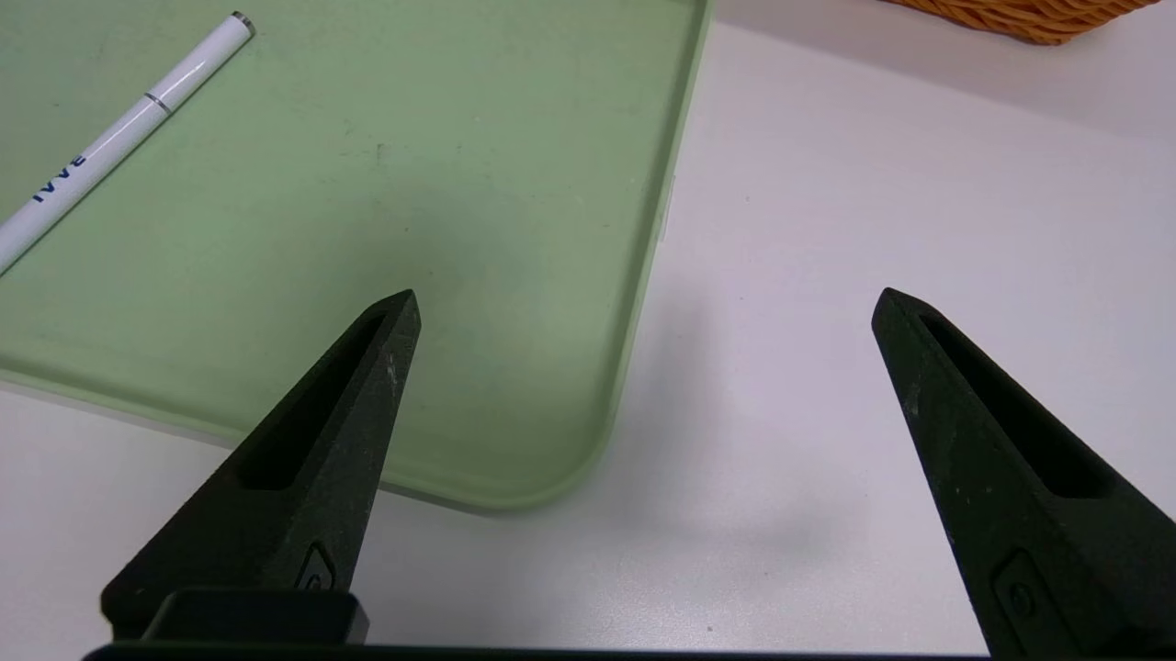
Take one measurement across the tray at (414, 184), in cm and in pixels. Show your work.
True size ≈ 21.4 cm
Opposite edges: (18, 255), (653, 255)
Apparent size = 653 - 18 = 635 px
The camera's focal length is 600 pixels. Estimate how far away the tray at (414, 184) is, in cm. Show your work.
Distance = focal length · true size / apparent size = 600 · 21.4 / 635 = 20.2 cm
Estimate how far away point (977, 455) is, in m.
0.08
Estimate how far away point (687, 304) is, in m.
0.22
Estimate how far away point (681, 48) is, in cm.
25.5
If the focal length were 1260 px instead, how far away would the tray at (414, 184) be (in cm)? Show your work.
Distance = focal length · true size / apparent size = 1260 · 21.4 / 635 = 42.5 cm
